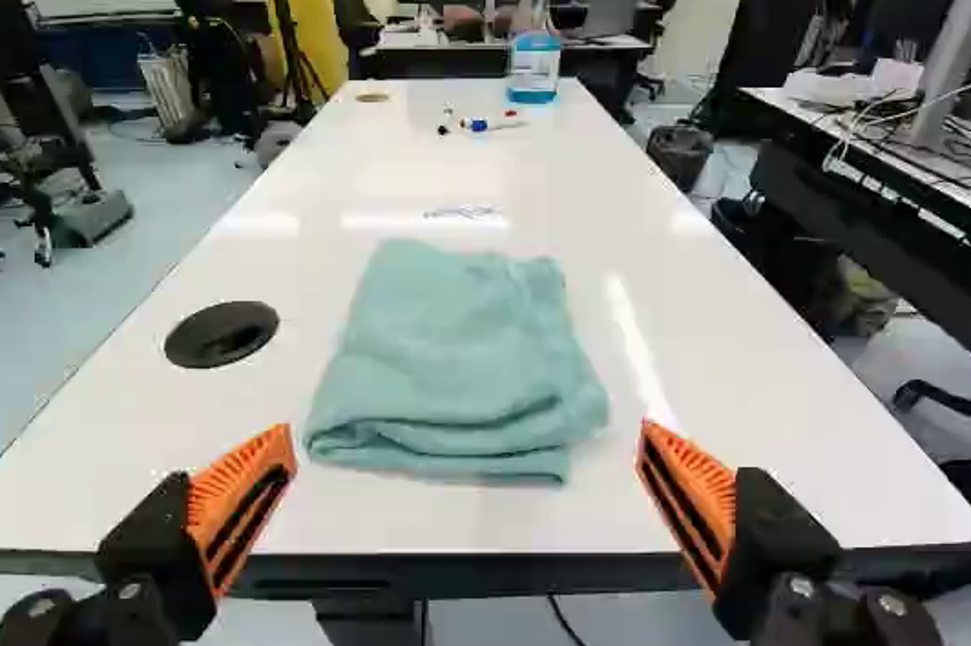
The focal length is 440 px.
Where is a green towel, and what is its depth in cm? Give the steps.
Location: (462, 358)
Edges: (337, 348), (602, 383)
Apparent size = sqrt((602 - 337)**2 + (383 - 348)**2) = 267 px
True size ~ 17.6 cm
Distance = focal length * true size / apparent size = 440 * 17.6 / 267 = 29.0 cm
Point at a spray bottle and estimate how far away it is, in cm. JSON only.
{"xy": [535, 39], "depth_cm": 83.5}
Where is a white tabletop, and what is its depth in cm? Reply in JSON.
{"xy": [298, 513], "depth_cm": 21.0}
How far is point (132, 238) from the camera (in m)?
2.13
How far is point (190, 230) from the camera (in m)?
2.18
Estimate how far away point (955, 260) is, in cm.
60.6
